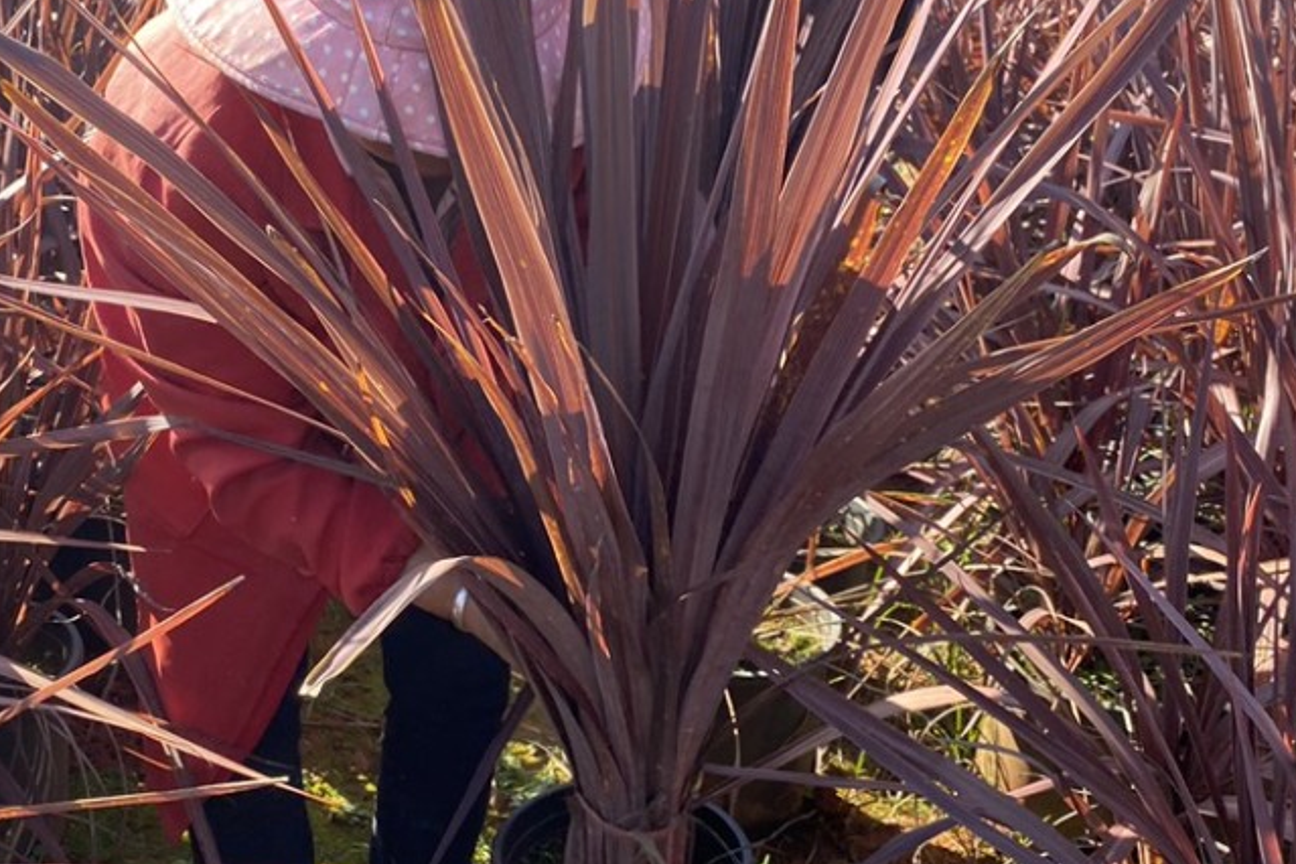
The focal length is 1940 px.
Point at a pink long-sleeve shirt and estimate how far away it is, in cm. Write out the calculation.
Location: (230, 416)
Endpoints: (173, 21), (256, 741)
Size in pixels = sqrt((256 - 173)^2 + (741 - 21)^2) = 725 px
Physical size ≈ 57.2 cm
Depth = focal length * physical size / size in pixels = 1940 * 57.2 / 725 = 153.1 cm
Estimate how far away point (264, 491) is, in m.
1.499
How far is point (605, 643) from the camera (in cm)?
124.6
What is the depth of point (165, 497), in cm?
171.2
